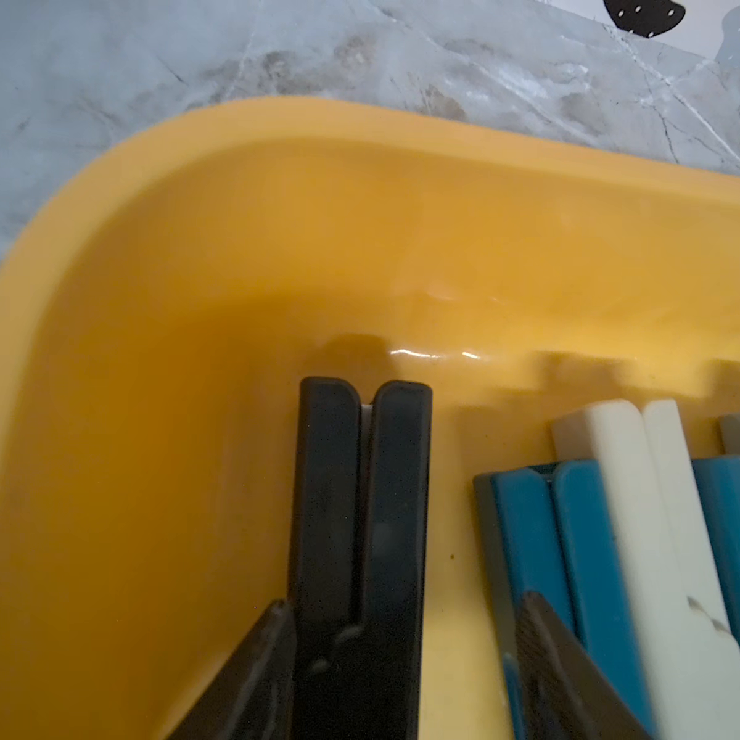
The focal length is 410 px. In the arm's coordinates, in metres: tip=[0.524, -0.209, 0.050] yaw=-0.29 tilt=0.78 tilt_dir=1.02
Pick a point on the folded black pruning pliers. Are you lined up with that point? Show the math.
Folded black pruning pliers: at (360, 513)
Spot straight below the gripper: (397, 620)
Error right in the picture ≈ -0.010 m
Error up in the picture ≈ 0.022 m
Picture right, in the arm's axes = (cos(yaw), sin(yaw)) = (cos(-0.29), sin(-0.29)) = (0.958, -0.286)
Picture up, in the arm's axes = (-sin(yaw), cos(yaw)) = (0.286, 0.958)
Move = error right × picture right + error up × picture up = -0.010 × (0.958, -0.286) + 0.022 × (0.286, 0.958) = (-0.003, 0.024) m
New position = tip + move = (0.524, -0.209) + (-0.003, 0.024) = (0.521, -0.185) m
Length of the move = √((-0.003)² + 0.024²) = 0.024 m
Lined up (within 0.02 m)? 0.024 ≥ 0.02, so no
